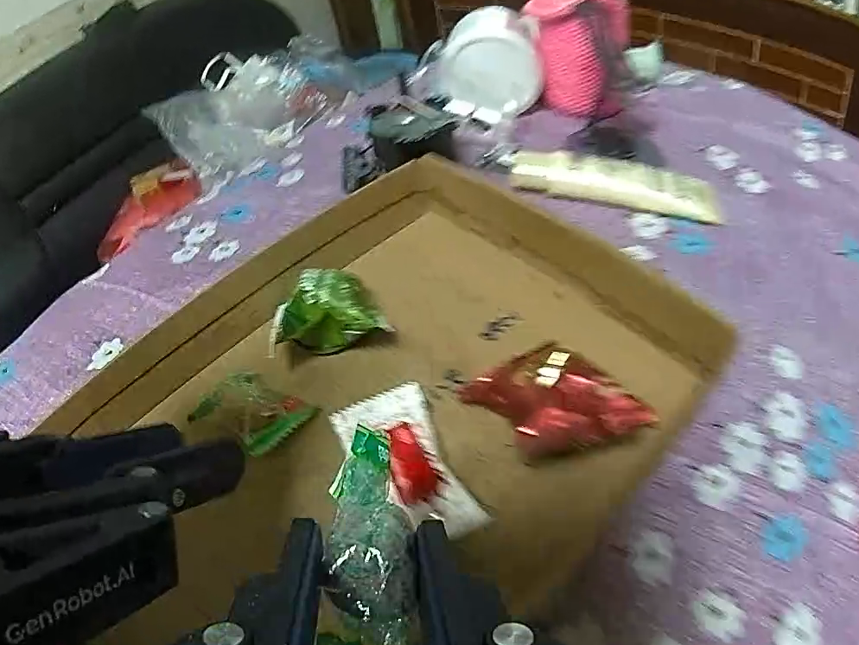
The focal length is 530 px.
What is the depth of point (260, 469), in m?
0.23
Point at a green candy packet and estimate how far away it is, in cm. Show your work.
Pixel: (332, 309)
Endpoints: (276, 311), (380, 311)
Apparent size = 380 - 276 = 104 px
Actual size: about 4.7 cm
Depth = focal length * actual size / apparent size = 530 * 4.7 / 104 = 24.0 cm
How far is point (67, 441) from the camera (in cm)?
15.5
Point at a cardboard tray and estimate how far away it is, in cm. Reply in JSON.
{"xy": [457, 258], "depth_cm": 27.9}
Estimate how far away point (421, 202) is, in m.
0.30
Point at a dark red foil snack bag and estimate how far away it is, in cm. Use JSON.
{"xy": [557, 399], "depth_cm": 17.9}
